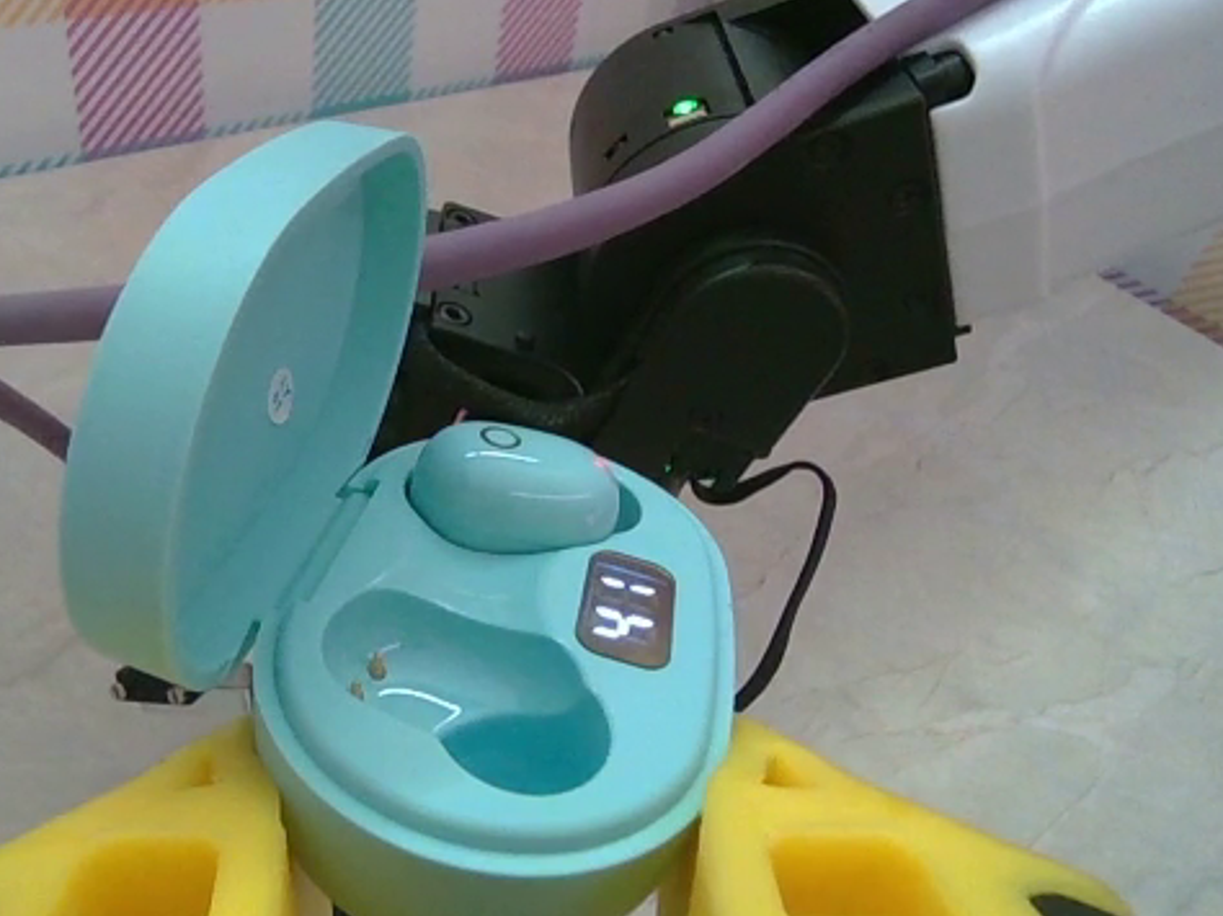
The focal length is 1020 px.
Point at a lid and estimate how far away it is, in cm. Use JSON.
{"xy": [256, 406], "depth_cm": 8.7}
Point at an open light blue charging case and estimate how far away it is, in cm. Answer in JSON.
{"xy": [488, 808], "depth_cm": 6.9}
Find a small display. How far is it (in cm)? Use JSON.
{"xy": [628, 617], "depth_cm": 9.1}
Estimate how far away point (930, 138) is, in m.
0.16
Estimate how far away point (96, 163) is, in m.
0.65
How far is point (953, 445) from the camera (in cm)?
55.3
